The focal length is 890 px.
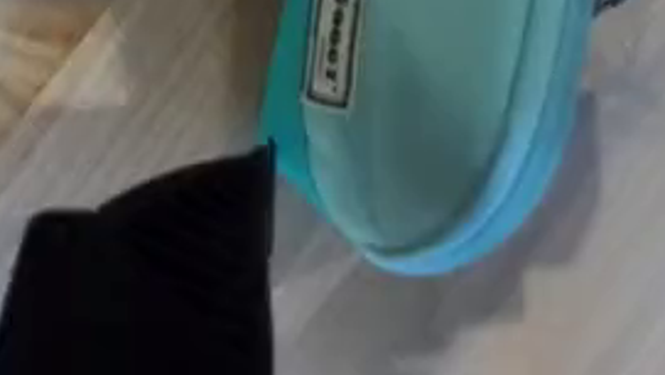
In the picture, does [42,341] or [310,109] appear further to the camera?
[310,109]

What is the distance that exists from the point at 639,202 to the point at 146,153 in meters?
0.169

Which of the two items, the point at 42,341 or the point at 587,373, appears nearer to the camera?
the point at 42,341

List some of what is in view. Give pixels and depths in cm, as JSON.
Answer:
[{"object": "small label", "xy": [337, 69], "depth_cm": 22.3}]

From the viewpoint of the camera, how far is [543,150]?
18.8 centimetres

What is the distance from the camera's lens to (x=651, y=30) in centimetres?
30.3

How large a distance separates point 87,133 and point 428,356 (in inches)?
5.23

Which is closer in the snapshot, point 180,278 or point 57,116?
point 180,278

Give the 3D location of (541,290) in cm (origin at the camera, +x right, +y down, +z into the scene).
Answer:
(7.0, 3.4, 30.9)

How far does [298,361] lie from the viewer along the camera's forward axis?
0.944 feet

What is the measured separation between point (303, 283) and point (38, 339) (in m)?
0.168

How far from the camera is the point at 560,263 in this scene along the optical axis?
309 millimetres

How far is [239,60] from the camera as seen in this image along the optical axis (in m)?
0.263

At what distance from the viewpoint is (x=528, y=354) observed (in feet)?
1.023

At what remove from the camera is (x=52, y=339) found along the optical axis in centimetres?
11.8

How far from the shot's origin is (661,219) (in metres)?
0.318

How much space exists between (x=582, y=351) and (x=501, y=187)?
0.490 ft

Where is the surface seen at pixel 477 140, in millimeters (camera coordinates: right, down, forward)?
(31, -10, 192)
